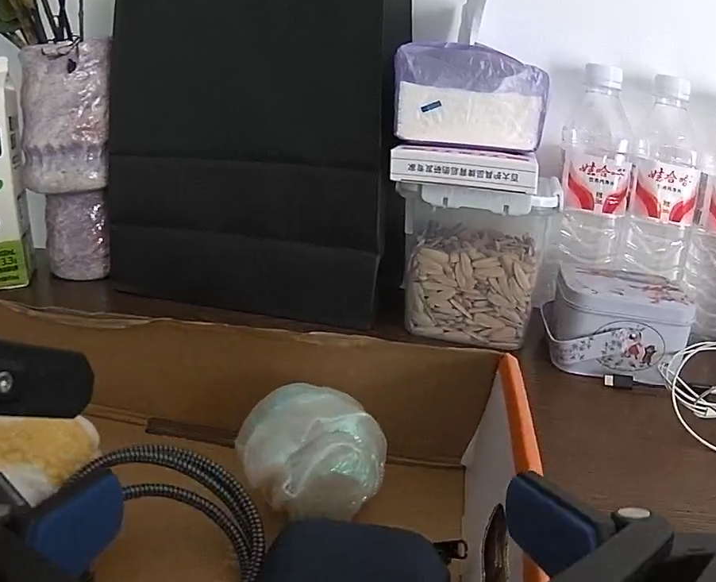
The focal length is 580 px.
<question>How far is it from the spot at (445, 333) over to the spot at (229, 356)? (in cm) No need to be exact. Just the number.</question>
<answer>20</answer>
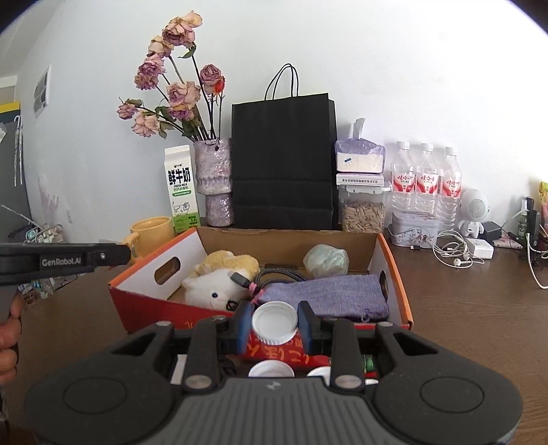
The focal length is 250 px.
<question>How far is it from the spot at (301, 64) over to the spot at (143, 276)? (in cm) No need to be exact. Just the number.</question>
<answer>62</answer>
